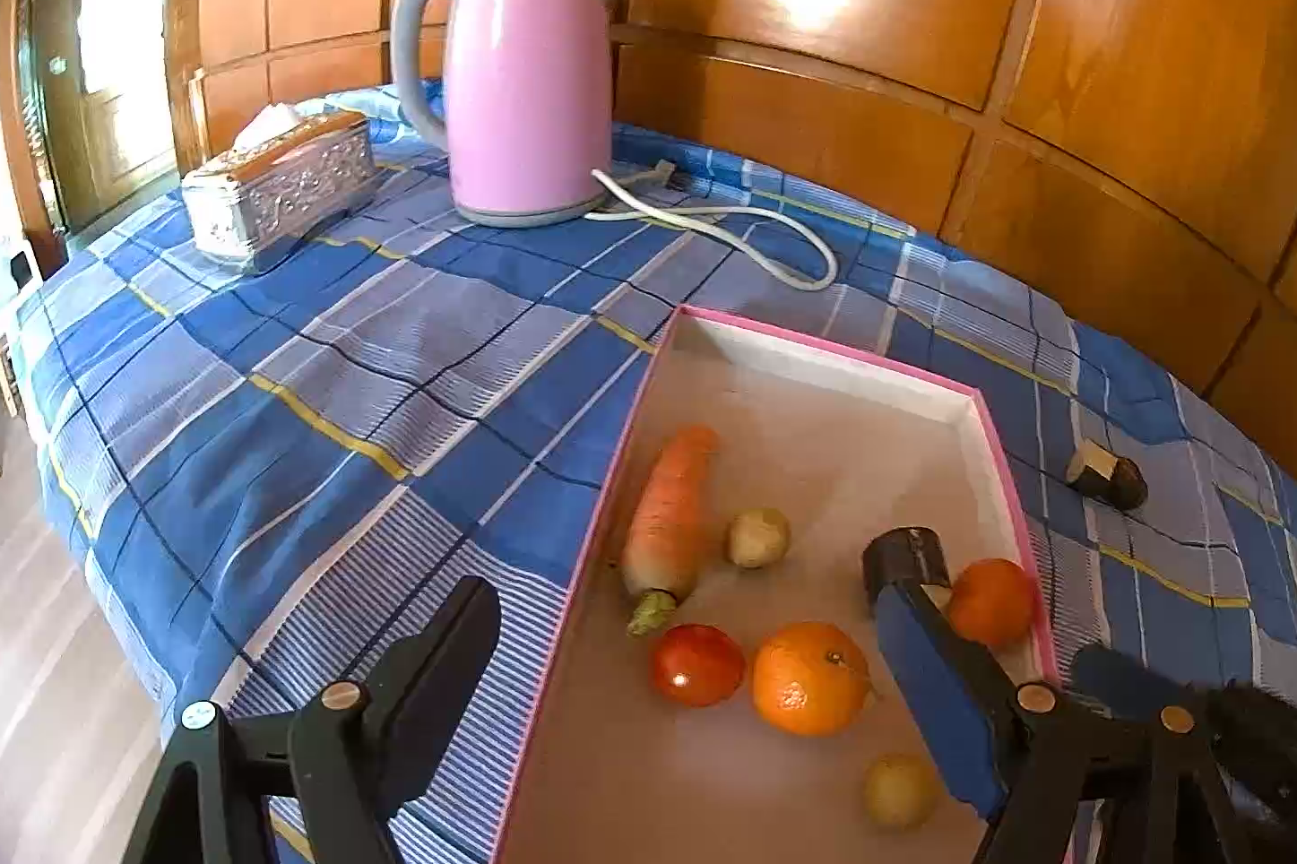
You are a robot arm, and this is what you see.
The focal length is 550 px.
In a re-render with exponential distance fog, which would show weaker contrast, the pink kettle or the carrot?
=> the pink kettle
Assuming identical actual sizes, which would cover fewer pixels: the carrot or the pink kettle?
=> the pink kettle
